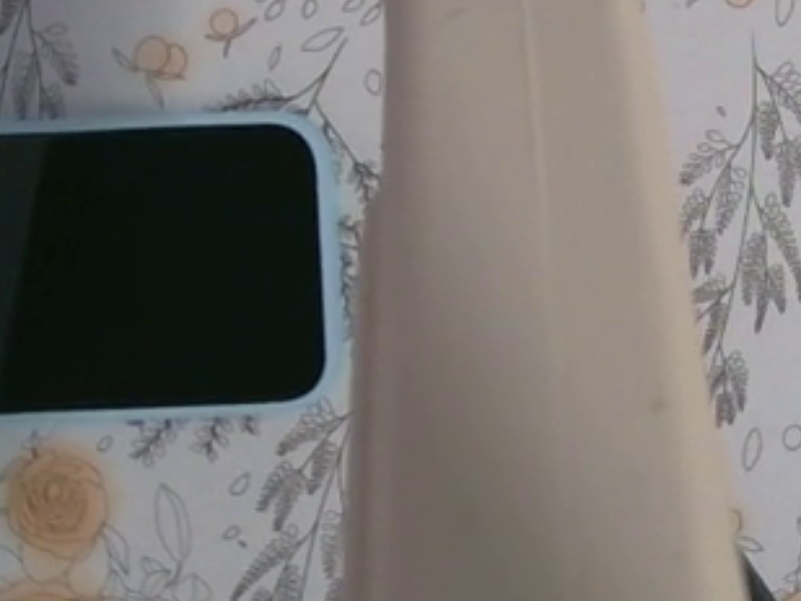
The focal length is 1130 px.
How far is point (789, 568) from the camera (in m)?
0.295
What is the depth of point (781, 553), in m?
0.294
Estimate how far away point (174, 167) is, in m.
0.279
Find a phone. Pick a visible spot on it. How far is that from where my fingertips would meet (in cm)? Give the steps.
Where the fingertips would meet: pixel (567, 545), depth: about 9.5 cm
Phone: pixel (34, 268), depth: about 27.9 cm
Forward = object depth - fingertip depth = 27.9 - 9.5 = 18.4 cm
Right of the fingertips: about -12.9 cm
Down from the fingertips: about -0.2 cm
Distance = sqrt(forward^2 + right^2 + down^2) = sqrt(18.4^2 + (-12.9)^2 + (-0.2)^2) = 22.5 cm
